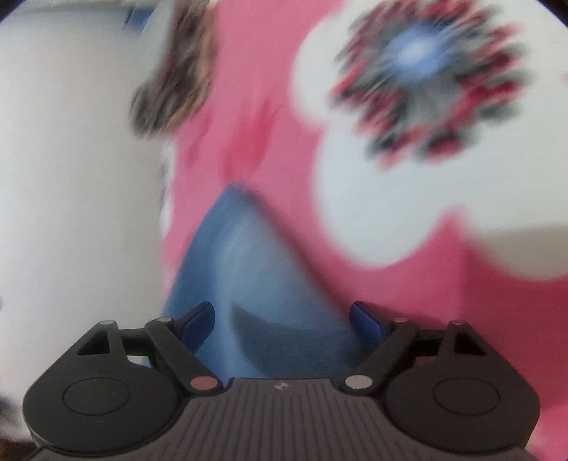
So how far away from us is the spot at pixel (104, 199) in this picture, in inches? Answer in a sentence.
Along the camera's viewing axis, the spot at pixel (104, 199) is 37.6 inches out.
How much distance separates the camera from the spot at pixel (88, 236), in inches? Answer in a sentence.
The range from the camera to the spot at pixel (88, 236) is 36.6 inches.
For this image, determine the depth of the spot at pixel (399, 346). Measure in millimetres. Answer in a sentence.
In camera coordinates, the spot at pixel (399, 346) has a depth of 74 millimetres.
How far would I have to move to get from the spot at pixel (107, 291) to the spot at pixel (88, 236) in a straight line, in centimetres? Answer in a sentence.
distance from the spot at pixel (107, 291) to the spot at pixel (88, 236) is roughly 26.1 centimetres
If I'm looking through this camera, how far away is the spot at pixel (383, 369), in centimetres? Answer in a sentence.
From where the picture was taken, the spot at pixel (383, 369) is about 6.3 centimetres away.
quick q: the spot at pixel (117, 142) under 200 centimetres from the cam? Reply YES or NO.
YES
